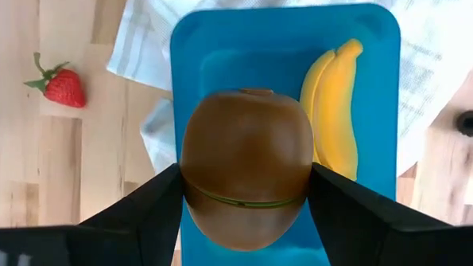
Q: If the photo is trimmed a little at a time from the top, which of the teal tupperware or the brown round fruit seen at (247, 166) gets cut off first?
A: the teal tupperware
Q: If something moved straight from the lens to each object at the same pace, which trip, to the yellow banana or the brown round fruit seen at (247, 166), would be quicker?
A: the brown round fruit
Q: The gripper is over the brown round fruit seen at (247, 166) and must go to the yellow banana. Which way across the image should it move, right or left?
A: right
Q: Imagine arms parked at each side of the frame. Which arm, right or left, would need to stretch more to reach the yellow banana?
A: left
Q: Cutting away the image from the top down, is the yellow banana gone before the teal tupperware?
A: no
